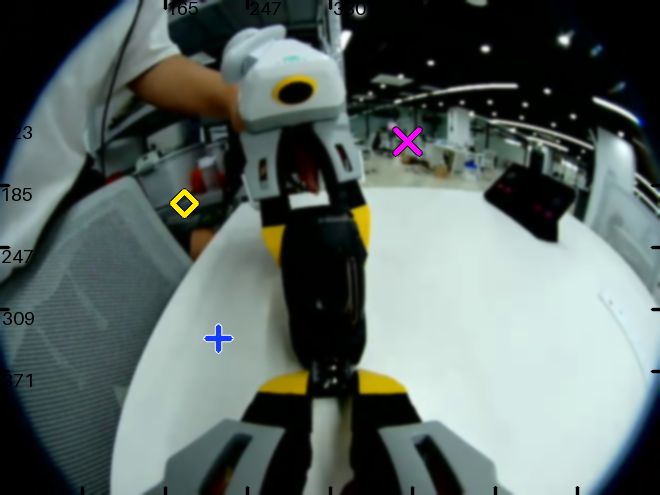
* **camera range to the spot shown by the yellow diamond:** 35 in
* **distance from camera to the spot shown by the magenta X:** 158 in
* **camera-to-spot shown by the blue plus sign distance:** 6 in
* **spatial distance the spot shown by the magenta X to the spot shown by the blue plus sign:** 196 in
